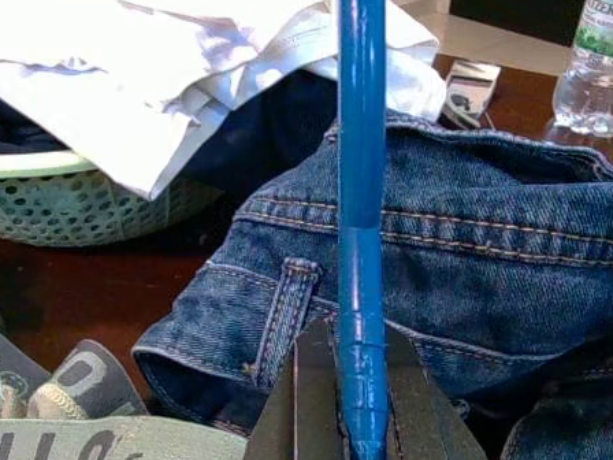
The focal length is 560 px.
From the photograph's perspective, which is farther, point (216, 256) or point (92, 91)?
point (92, 91)

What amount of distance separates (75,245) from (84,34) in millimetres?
127

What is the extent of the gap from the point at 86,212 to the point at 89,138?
5.9 cm

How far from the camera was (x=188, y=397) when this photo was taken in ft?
0.721

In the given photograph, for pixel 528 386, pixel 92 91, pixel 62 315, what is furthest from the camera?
pixel 62 315

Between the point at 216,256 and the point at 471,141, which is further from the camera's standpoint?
the point at 216,256

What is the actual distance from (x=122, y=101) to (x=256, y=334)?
14.1 cm

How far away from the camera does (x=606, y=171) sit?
0.558 feet

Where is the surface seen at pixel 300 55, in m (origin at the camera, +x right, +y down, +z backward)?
(-0.003, -0.085, -0.273)

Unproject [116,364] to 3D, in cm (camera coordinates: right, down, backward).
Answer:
(-7.1, 5.0, -20.2)

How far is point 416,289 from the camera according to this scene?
0.585ft

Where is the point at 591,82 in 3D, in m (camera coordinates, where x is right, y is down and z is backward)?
(0.235, -0.121, -0.462)

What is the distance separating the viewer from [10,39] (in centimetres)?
27.0

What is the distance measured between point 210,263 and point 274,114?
0.356 ft

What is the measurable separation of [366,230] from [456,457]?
0.034 metres

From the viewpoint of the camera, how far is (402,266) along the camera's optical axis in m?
0.179

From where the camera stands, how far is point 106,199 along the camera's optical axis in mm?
300

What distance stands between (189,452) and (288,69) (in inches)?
7.56

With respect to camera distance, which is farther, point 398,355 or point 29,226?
point 29,226

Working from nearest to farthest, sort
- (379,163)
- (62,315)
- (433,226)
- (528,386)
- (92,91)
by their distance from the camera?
(379,163)
(433,226)
(528,386)
(92,91)
(62,315)

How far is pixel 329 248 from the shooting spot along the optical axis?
0.196 metres

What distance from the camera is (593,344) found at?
0.584 feet

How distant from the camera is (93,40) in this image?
0.879 feet
